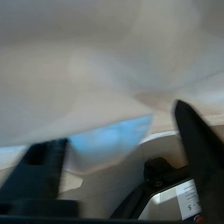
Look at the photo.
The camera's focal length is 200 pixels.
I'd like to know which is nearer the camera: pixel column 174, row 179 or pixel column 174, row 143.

Pixel column 174, row 179.

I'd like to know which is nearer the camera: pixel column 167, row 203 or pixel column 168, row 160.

Pixel column 167, row 203.

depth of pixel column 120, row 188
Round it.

28 in.

